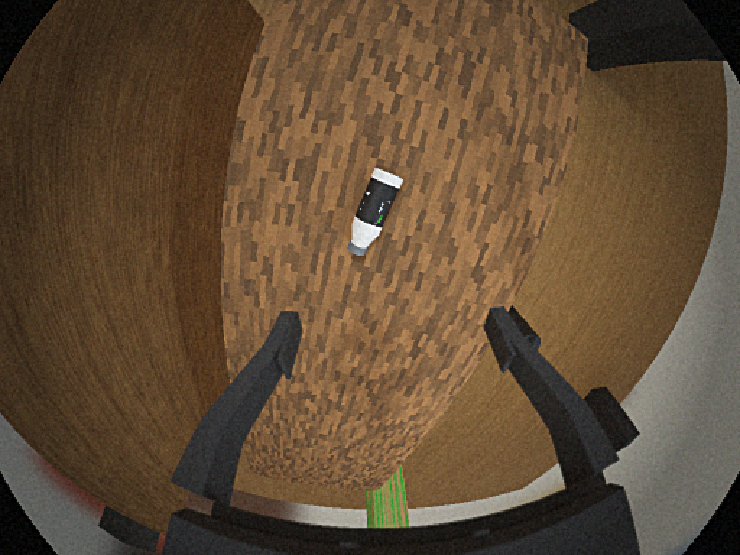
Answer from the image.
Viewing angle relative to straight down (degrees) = 26
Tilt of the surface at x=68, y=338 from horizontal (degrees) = 90
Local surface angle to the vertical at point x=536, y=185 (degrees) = 90
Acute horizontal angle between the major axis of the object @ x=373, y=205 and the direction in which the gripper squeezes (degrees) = 66
